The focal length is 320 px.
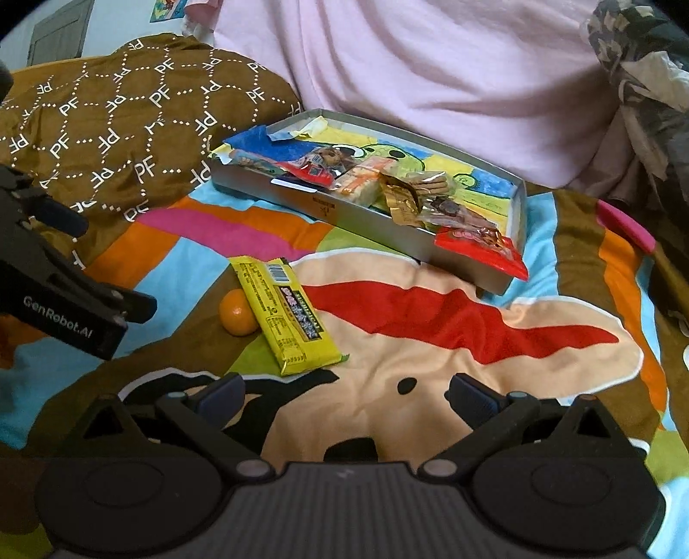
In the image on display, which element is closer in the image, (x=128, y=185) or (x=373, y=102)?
(x=128, y=185)

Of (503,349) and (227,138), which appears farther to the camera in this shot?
(227,138)

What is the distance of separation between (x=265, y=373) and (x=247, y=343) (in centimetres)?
3.5

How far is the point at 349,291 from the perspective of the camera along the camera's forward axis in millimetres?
267

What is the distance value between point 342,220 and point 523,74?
430 mm

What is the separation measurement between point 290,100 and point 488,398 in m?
0.503

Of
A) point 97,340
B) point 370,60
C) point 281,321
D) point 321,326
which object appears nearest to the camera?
point 97,340

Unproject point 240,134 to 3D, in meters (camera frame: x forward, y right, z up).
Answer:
(0.363, -0.140, 0.214)

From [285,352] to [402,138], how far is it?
15.94 inches

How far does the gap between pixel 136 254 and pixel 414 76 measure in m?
0.488

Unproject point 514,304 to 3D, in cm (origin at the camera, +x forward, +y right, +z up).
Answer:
(26.3, 15.2, -0.5)

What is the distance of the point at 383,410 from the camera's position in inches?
7.79

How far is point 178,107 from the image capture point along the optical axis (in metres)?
0.338

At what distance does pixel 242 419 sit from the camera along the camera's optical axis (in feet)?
0.563

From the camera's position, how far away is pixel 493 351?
8.76 inches

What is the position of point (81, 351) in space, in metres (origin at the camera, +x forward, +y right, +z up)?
(0.170, -0.193, -0.039)

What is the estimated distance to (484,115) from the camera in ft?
1.421

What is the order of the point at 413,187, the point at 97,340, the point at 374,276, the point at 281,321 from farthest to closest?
the point at 413,187, the point at 374,276, the point at 281,321, the point at 97,340

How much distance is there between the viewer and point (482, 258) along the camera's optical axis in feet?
0.743

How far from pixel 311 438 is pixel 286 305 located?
10.3 centimetres

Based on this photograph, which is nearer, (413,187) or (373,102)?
(413,187)

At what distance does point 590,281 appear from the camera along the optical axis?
0.249 metres

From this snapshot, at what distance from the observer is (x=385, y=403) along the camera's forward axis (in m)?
0.202
